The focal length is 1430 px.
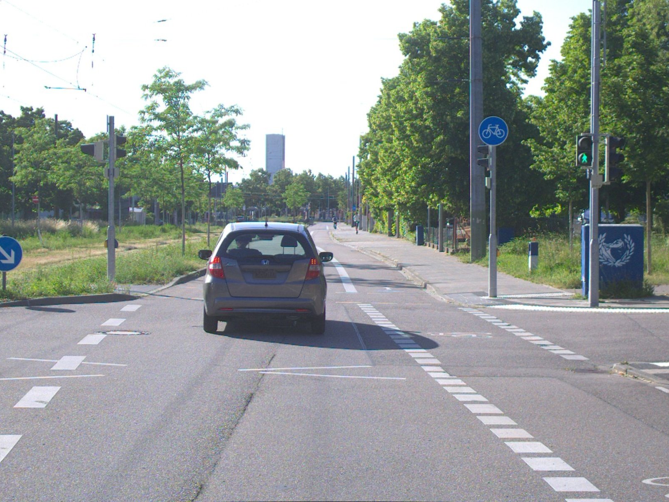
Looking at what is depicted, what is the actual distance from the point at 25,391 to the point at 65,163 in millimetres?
58617

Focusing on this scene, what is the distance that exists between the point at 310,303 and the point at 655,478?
392 inches

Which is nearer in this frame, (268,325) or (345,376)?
(345,376)

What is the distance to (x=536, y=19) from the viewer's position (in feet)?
184

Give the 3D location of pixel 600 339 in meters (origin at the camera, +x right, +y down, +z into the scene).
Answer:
(3.61, 1.19, 19.47)

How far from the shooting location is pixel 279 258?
1844 cm

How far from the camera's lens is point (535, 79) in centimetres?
5774

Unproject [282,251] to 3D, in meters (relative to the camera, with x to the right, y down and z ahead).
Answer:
(-0.68, 0.00, 18.50)

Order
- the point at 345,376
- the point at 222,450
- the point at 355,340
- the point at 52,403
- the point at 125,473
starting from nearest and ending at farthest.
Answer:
1. the point at 125,473
2. the point at 222,450
3. the point at 52,403
4. the point at 345,376
5. the point at 355,340

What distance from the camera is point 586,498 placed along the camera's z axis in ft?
26.5

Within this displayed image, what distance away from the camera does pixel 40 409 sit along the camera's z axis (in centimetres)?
1172

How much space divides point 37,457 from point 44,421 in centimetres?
181

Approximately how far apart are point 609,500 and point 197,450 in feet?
9.69

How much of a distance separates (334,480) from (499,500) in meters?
1.14

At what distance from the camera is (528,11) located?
56491 millimetres

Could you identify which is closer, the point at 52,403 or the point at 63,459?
the point at 63,459

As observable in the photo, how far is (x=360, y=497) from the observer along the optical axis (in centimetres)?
811

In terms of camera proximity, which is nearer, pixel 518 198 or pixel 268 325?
pixel 268 325

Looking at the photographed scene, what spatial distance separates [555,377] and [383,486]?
22.3 ft

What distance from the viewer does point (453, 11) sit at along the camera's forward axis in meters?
55.3

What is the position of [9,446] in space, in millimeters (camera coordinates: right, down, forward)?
(-2215, 1326, 9756)

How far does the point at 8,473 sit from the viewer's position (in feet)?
28.8

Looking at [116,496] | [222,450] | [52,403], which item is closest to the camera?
[116,496]
